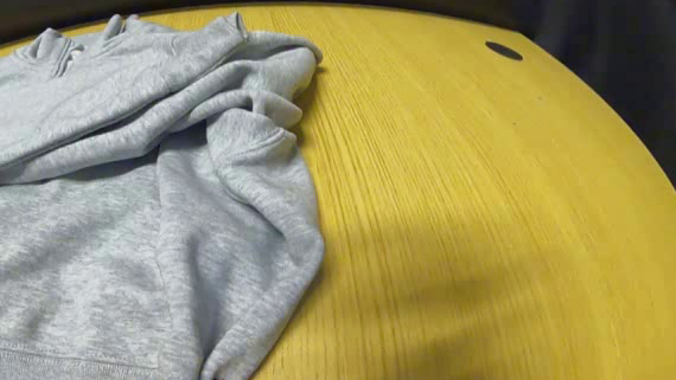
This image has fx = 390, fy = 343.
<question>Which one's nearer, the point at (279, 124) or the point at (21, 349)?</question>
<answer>the point at (21, 349)</answer>
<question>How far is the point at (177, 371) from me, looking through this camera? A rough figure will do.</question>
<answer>about 116 mm</answer>
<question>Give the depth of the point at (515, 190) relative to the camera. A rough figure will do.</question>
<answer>about 247 mm</answer>
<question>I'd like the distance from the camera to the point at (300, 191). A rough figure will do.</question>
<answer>about 206 mm</answer>
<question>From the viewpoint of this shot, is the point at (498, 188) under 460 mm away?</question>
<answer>yes</answer>
